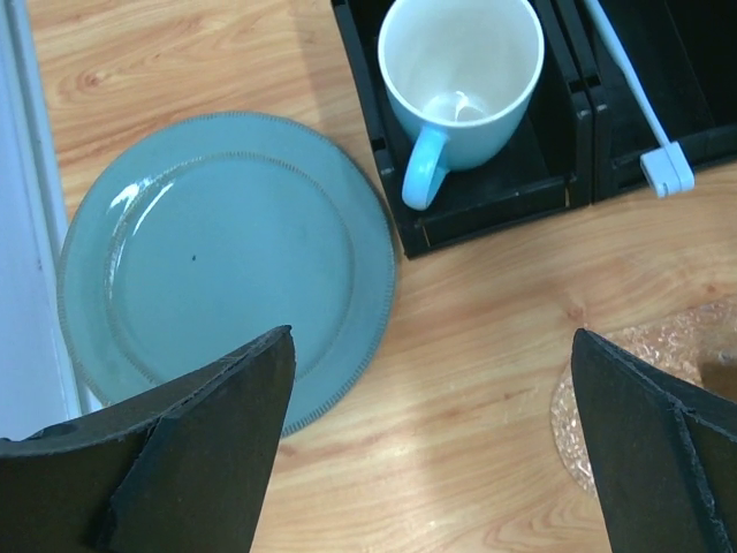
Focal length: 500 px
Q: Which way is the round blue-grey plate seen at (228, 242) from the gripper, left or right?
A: My answer: left.
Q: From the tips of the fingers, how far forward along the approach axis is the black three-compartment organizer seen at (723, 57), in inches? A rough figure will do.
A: Around 9 in forward.
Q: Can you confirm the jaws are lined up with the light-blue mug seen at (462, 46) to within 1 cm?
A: No
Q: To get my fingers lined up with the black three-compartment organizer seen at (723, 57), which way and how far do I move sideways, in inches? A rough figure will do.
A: 7 in right, approximately.
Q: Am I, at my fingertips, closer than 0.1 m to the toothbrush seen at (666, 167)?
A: No
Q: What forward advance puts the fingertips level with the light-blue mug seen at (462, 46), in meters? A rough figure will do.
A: Close to 0.21 m.
